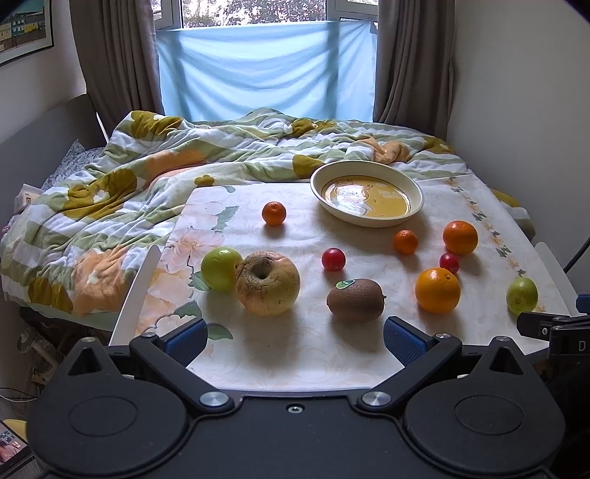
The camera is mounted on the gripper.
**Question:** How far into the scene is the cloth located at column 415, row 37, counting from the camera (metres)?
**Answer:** About 1.005 m.

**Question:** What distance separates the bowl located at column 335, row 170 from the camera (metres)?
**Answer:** 0.512 m, roughly.

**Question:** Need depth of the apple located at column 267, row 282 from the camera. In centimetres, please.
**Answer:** The camera is 27.7 cm from the apple located at column 267, row 282.

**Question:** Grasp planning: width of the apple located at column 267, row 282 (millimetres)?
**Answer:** Best guess: 69 mm.

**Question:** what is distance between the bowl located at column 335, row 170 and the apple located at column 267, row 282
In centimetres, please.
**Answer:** It comes to 32.2 cm.

